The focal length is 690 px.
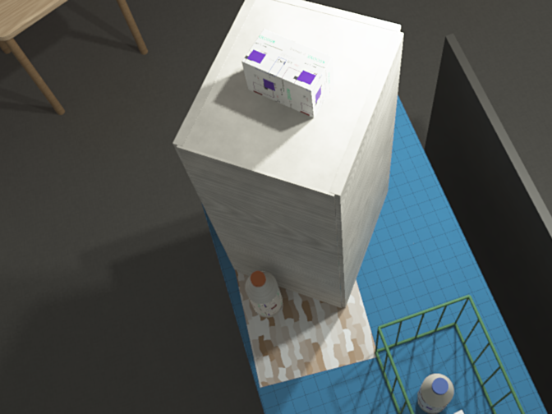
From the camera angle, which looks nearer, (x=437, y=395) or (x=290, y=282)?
(x=437, y=395)

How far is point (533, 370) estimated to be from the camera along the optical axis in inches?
69.68

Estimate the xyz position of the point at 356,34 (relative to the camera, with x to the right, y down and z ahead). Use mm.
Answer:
(127, -272, 1090)

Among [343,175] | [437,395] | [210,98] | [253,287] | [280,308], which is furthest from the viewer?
[280,308]

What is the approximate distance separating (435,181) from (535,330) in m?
0.446

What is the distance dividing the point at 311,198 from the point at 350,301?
549 millimetres

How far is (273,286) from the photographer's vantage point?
4.602ft

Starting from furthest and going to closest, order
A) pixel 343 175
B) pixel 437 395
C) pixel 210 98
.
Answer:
pixel 437 395 > pixel 210 98 > pixel 343 175

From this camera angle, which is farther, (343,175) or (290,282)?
(290,282)

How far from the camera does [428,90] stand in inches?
95.53

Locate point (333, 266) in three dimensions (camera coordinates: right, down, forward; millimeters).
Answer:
(105, 109, 1268)

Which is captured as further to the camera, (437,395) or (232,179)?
(437,395)

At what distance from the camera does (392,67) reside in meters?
1.079

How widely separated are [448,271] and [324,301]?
0.282m

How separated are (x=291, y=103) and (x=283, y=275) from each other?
50.9 cm

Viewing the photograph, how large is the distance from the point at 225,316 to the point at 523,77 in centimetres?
132.5

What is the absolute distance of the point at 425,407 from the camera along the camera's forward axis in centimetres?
135.3

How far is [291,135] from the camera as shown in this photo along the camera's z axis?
102.7 centimetres

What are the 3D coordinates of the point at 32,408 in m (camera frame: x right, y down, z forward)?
(-0.735, 0.609, 2.116)

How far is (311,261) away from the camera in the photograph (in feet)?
4.233

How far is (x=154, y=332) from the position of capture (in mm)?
2172

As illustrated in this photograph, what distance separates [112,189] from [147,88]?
0.416 meters

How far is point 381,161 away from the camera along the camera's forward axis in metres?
1.316
